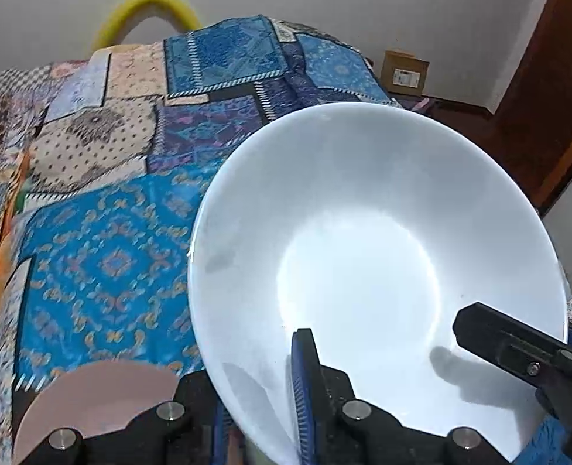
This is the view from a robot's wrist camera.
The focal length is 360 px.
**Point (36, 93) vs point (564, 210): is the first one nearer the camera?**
Yes

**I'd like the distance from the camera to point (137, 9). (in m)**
1.201

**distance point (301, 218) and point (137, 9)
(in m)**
1.535

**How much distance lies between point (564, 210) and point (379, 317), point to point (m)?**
1.489

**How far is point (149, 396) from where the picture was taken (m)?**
0.215

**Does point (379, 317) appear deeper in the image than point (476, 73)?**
No

